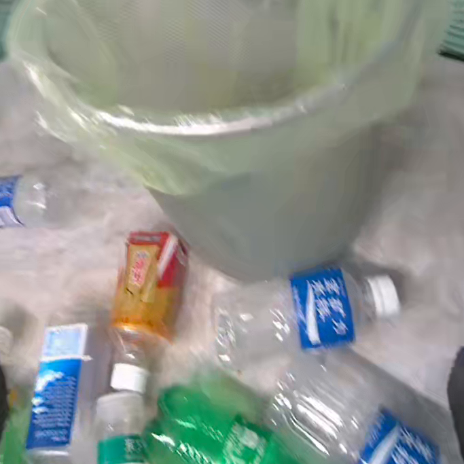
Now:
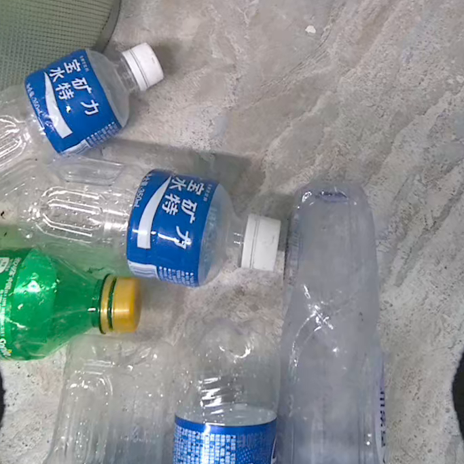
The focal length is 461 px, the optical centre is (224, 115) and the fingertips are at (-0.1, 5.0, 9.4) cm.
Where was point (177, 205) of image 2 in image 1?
[406, 462]
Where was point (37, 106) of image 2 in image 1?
[298, 310]
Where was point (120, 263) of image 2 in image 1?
out of view
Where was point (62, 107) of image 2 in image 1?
[317, 319]
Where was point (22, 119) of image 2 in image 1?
[285, 315]
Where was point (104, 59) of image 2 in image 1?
[352, 281]
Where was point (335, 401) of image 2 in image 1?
out of view
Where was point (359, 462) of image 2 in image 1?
out of view
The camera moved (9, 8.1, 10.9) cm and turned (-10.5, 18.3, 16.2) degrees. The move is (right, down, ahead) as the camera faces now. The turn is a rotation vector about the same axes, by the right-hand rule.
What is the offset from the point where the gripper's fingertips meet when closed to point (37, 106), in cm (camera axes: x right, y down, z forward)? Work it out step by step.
Same point in image 1: (298, 310)
Lens distortion: small
Without the rotation = (298, 310) rotated by (10.5, -18.3, -16.2) degrees = (188, 209)
Parallax in x = 188 − 37 = 151 px
Pixels from centre = 188 − 224 = -36 px
Depth = (focal length × move right − pixels from centre × move ahead) / parallax = (461 × 9 − (-36) × 10.9) / 151 = (4149 − (-392.4)) / 151 = 4541.4 / 151 = 30.1 cm
Right of the camera = (x − centre x) × depth / focal length = (37 − 224) × 30.1 / 461 = -12.2 cm
Down from the camera = (y − centre y) × depth / focal length = (106 − 115) × 30.1 / 461 = -0.6 cm
From the fingertips = (right, down, depth) − fingertips = (-12.2, -0.6, 30.1) − (-0.1, 5.0, 9.4) = (-12.1, -5.6, 20.7) cm
Between the fingers? no
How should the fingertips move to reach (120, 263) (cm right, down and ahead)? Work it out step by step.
Same point in image 1: out of view, so can't triangulate
Depth by eye ≈ 28.4 cm
Right of the camera ≈ -6.4 cm
Down from the camera ≈ 8.6 cm
From the fingertips = (right, down, depth) − fingertips = (-6.4, 8.6, 28.4) − (-0.1, 5.0, 9.4) = (-6.3, 3.6, 19.0) cm
Between the fingers? no
